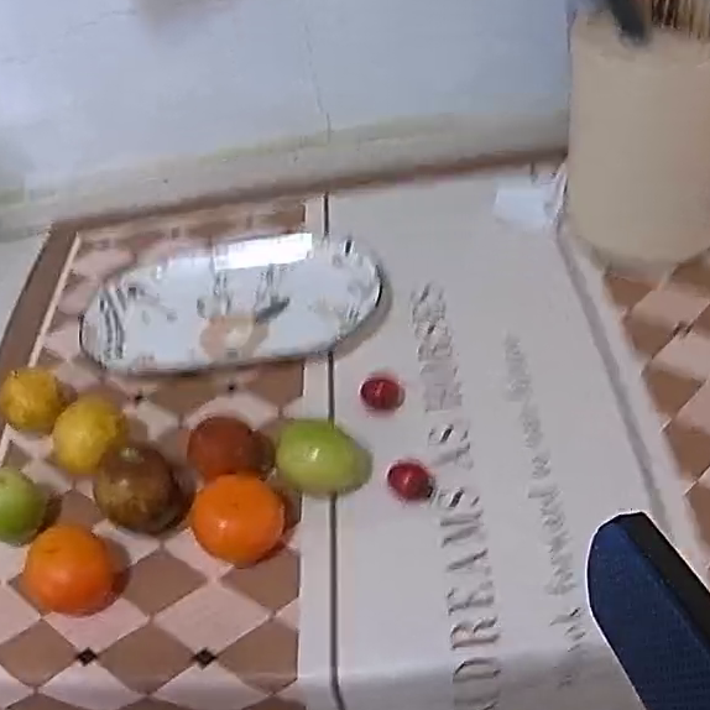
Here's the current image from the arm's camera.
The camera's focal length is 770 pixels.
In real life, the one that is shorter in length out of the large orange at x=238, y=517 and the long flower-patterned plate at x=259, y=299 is the large orange.
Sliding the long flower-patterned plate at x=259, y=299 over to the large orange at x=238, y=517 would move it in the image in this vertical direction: down.
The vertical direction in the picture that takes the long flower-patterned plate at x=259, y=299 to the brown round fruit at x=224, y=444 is down.
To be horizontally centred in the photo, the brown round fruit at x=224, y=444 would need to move right.
